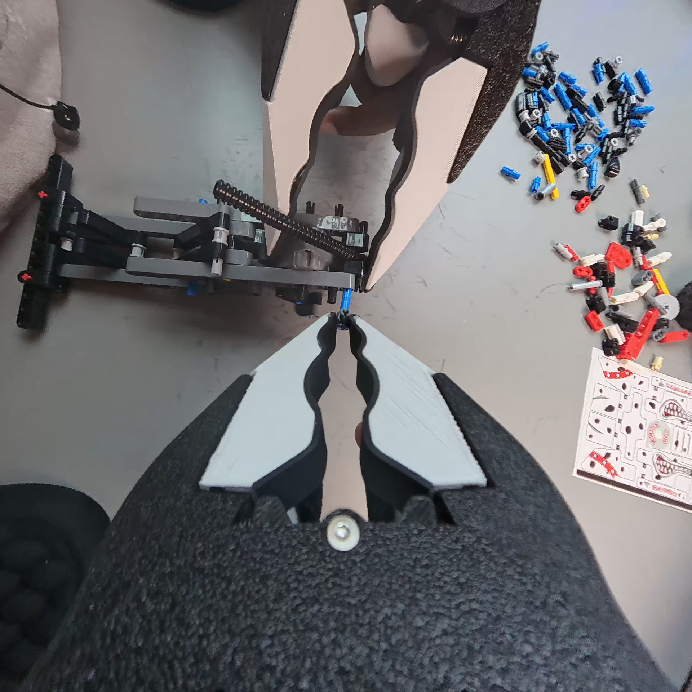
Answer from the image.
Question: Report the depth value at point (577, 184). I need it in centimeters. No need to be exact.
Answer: 26 centimeters

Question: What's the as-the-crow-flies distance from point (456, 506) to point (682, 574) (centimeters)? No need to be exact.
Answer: 35 centimeters

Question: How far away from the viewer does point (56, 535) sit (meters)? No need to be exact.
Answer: 0.15 meters

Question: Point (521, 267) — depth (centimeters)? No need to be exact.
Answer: 24 centimeters

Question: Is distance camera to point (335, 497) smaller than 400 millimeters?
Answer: yep

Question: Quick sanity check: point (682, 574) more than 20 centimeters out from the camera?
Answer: yep

